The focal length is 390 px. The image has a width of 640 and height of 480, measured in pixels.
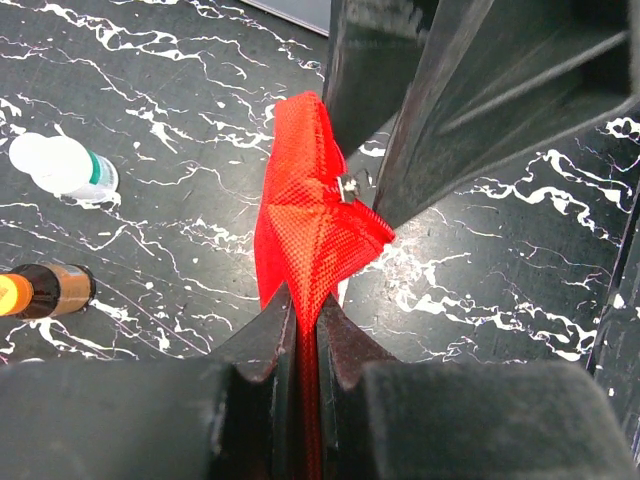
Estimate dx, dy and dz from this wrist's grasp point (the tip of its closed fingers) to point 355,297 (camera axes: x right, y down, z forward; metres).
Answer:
(0.044, 0.035, 0.237)

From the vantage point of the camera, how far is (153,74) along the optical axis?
38.3 centimetres

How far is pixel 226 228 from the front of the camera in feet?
1.245

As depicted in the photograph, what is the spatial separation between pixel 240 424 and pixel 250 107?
382 mm

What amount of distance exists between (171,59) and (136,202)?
0.480ft

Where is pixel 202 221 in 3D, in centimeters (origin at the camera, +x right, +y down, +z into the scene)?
(-10.6, -2.0, 37.8)

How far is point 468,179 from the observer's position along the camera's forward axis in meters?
0.128

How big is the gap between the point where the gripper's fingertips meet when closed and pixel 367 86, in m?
0.083

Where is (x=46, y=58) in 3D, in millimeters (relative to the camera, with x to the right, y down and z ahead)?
(-258, -178, 375)

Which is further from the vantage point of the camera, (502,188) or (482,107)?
(502,188)

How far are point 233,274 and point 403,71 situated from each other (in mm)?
268

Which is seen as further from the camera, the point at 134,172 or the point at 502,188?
the point at 502,188

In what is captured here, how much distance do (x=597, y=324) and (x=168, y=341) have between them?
0.435m

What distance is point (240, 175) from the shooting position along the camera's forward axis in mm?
384

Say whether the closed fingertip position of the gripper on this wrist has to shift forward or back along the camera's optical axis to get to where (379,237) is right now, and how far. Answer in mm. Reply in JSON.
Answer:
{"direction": "back", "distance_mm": 24}

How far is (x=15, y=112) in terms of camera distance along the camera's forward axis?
14.54 inches

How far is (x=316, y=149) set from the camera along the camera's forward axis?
111 millimetres

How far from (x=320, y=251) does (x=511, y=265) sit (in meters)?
0.359

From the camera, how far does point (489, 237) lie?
15.81 inches

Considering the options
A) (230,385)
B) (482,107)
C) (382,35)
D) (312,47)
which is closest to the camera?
(230,385)

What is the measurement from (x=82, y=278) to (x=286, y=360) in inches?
13.13

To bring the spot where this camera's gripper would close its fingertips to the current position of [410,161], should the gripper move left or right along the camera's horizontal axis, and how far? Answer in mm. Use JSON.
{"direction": "right", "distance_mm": 31}

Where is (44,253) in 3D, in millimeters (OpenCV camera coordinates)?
(-251, 10, 364)

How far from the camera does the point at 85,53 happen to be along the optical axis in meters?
0.378

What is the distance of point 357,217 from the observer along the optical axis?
0.115 m

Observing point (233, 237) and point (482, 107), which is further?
point (233, 237)

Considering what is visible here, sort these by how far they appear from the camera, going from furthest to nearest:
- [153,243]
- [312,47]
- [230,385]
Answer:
[312,47] → [153,243] → [230,385]
